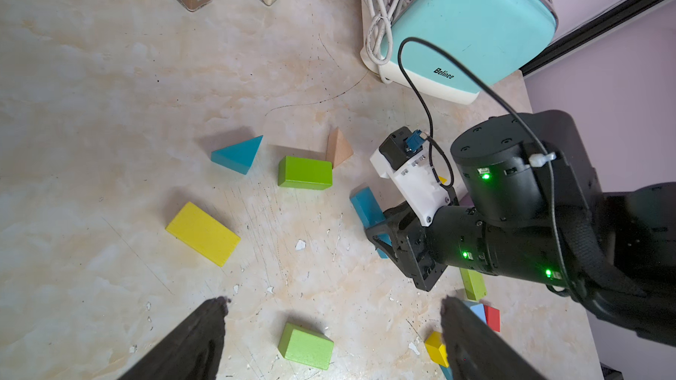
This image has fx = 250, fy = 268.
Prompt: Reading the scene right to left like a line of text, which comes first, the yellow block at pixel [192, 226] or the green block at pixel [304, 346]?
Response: the green block

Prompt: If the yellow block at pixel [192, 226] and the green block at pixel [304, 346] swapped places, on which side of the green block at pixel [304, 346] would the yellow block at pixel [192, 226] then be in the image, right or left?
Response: right

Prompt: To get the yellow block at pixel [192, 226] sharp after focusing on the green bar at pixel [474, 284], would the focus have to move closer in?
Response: yes

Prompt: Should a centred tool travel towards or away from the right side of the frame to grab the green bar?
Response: towards

